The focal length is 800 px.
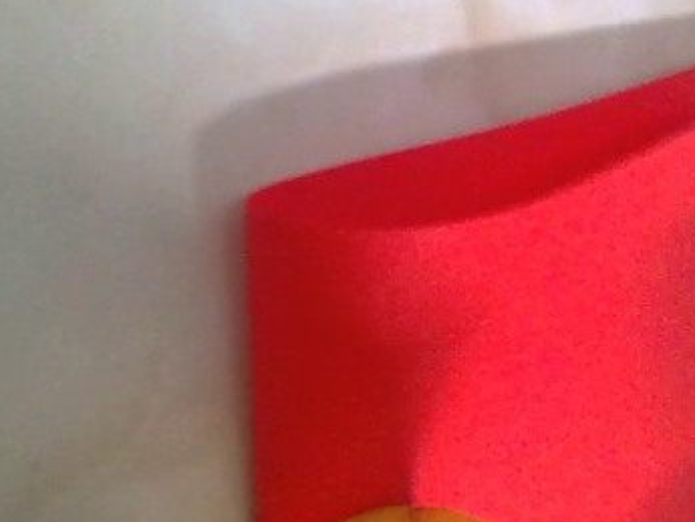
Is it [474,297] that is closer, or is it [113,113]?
[113,113]

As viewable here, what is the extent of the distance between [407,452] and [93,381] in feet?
0.13

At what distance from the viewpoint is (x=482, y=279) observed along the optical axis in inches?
3.77

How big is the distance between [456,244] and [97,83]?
45 mm

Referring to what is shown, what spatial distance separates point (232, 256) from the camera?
7.4cm

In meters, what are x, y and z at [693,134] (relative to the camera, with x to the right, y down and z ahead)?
(0.054, -0.020, 0.120)

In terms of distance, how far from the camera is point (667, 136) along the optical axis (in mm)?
115

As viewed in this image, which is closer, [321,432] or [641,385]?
[321,432]

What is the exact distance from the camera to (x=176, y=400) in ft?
0.24

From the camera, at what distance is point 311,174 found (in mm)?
77

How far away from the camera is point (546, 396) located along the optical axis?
0.11 metres

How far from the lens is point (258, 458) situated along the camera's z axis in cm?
8.0

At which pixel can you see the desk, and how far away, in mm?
[15, 67], 59 mm

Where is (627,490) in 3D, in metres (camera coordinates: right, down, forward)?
(0.046, 0.038, 0.128)

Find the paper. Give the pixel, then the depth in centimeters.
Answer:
[500, 313], 9.9 centimeters

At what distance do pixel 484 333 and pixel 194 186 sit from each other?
44 millimetres

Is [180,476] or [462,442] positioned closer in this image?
[180,476]

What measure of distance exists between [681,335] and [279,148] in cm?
8.7

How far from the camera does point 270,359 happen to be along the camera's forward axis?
3.10 inches
